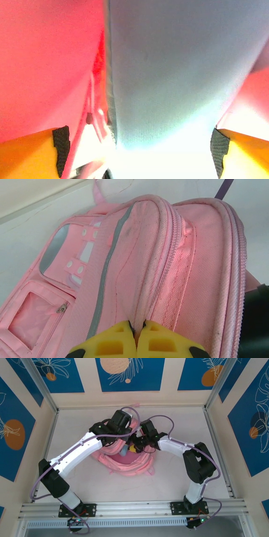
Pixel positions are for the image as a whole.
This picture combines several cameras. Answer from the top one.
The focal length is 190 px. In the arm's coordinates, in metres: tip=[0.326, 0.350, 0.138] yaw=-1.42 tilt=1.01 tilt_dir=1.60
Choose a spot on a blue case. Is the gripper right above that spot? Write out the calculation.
Blue case: at (176, 52)
Where the gripper would land: (176, 121)
Offset right in the image ≈ 0.000 m
Offset up in the image ≈ 0.042 m
Image right, in the arm's axes = (cos(yaw), sin(yaw)) = (cos(-1.42), sin(-1.42)) = (0.150, -0.989)
Image up, in the arm's axes = (-sin(yaw), cos(yaw)) = (0.989, 0.150)
Move = offset right × image right + offset up × image up = 0.000 × (0.150, -0.989) + 0.042 × (0.989, 0.150) = (0.042, 0.006) m
Goal = tip + move = (0.326, 0.350) + (0.042, 0.006) = (0.368, 0.356) m
Length of the move = √(0.042² + 0.006²) = 0.042 m
Lined up (within 0.02 m)? 0.042 ≥ 0.02, so no
